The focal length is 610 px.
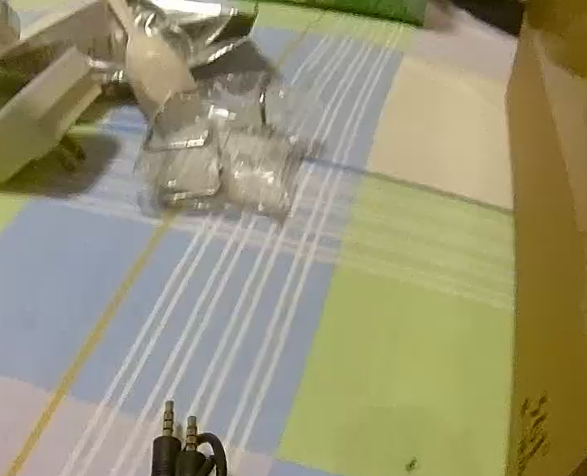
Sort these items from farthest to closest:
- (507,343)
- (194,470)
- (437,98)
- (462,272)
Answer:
1. (437,98)
2. (462,272)
3. (507,343)
4. (194,470)

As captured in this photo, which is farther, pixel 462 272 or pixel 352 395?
pixel 462 272

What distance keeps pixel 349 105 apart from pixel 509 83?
126mm

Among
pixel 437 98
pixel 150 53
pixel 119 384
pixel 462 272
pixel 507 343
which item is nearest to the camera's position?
pixel 119 384

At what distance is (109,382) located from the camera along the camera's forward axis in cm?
19.3

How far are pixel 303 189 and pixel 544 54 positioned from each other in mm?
140

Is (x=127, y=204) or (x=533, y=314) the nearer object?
(x=533, y=314)

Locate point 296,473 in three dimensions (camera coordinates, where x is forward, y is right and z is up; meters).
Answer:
(0.176, 0.002, -0.070)

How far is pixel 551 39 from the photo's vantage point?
0.877 feet

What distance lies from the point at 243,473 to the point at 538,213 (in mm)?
158

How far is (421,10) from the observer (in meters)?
0.480

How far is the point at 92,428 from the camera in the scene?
0.586 feet

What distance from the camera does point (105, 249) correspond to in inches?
9.63

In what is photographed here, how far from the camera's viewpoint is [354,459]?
182 millimetres

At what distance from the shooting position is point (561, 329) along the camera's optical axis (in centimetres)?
17.4

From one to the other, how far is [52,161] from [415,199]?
0.179 metres

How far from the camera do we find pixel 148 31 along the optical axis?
1.093 ft

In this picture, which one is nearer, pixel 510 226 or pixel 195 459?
pixel 195 459

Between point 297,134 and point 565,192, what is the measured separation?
0.160 m

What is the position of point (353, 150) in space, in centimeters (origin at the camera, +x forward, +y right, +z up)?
(32.3, 3.2, 4.7)

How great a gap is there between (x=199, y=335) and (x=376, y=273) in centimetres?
7.9

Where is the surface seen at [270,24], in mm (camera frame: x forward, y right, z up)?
(454, -13, 165)

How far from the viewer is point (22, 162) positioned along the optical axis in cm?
26.5
